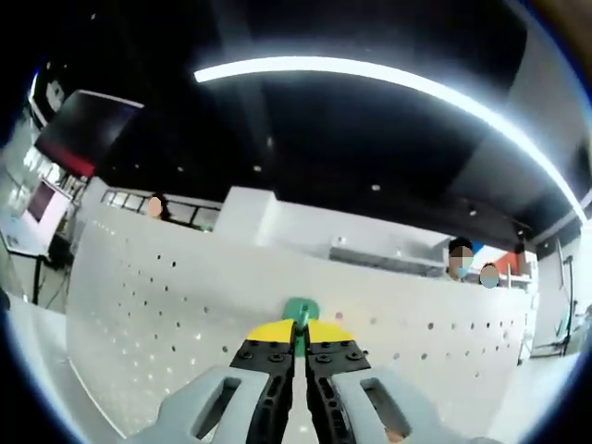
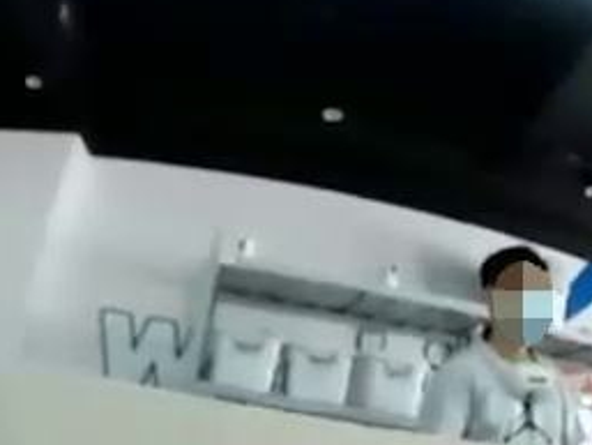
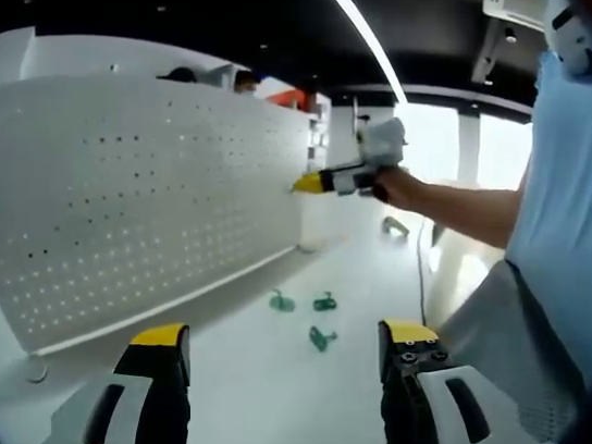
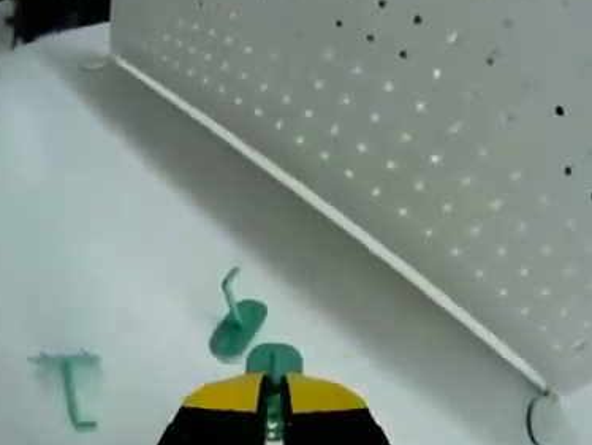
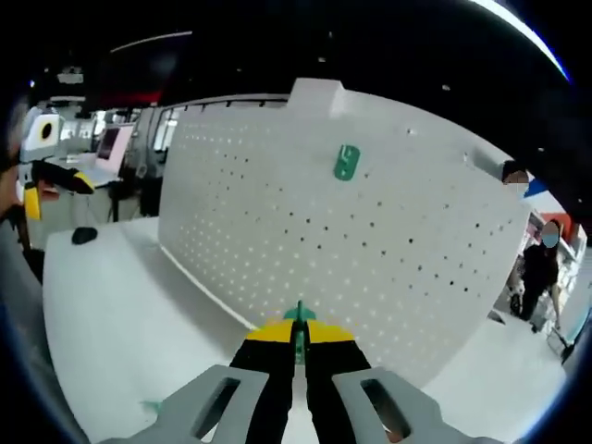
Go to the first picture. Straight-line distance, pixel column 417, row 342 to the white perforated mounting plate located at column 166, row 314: 0.2m.
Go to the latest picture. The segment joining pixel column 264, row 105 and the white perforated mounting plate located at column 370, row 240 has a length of 4.2m.
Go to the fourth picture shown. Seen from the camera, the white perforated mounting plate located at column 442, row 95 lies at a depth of 0.2m.
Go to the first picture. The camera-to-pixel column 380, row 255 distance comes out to 2.1m.
